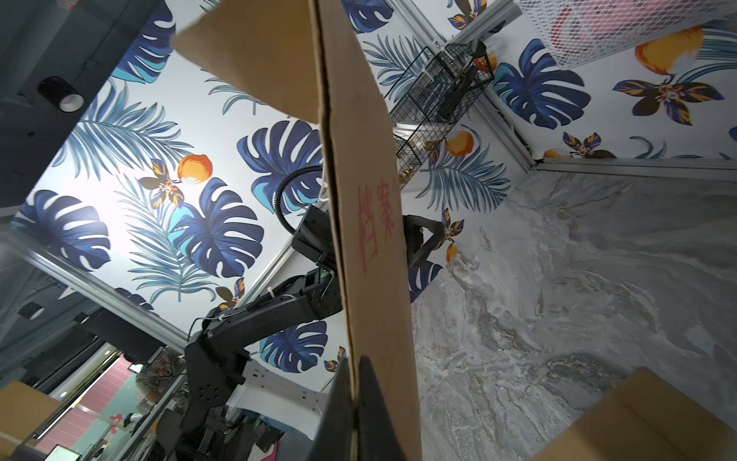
Which has more distance from the camera: point (297, 290) or point (213, 277)? point (213, 277)
What's the range from the camera to point (493, 96) (mm)? Just the number. 702
Depth reading at point (545, 377) (mm)? Just the number. 407
How far does the camera sit from point (245, 340) (mm)? Just the number. 419
Does the camera see point (467, 382) from a shorter distance than point (539, 231)? True or false? true
Not the pixel distance, the real one: how far is point (539, 231) from point (493, 96) (mm)? Just the number. 361
